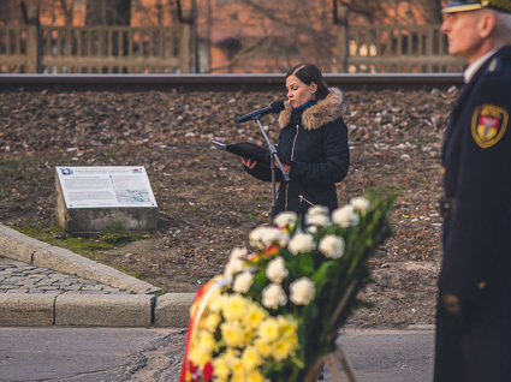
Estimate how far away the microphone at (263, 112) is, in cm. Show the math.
Edge pixels: (238, 123), (284, 103)
Actual size parallel to the image plane ≈ 29.6 cm
Apparent size = sqrt((284 - 238)^2 + (123 - 103)^2) = 50 px
Focal length ≈ 1620 px
Distance from the camera = focal length * actual size / apparent size = 1620 * 29.6 / 50 = 959.0 cm
